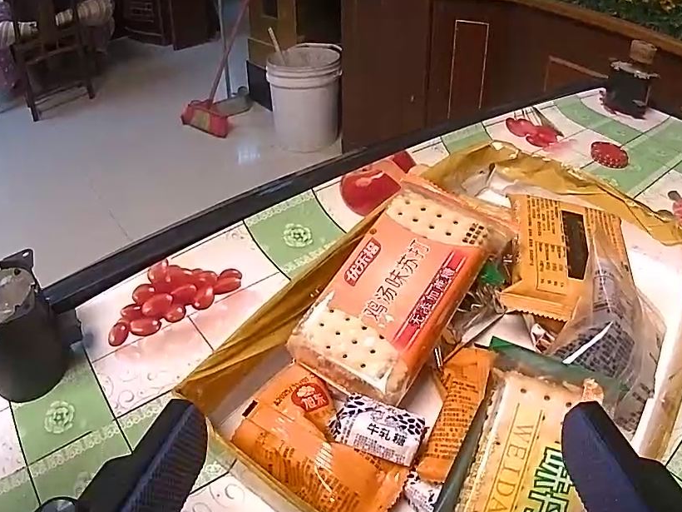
Compared with the orange sachet, is the green WEIDAN cracker pack at pixel x=514, y=509 on the right or the left in the picture? Answer in JSON.
=> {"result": "right"}
If the small dark bottle were pushed to the orange sachet, would it move closer to the viewer or farther from the viewer? Answer in JSON.
=> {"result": "closer"}
To bring the small dark bottle to the orange sachet, is the motion to the right or to the left in the image? Answer in JSON.
=> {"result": "left"}
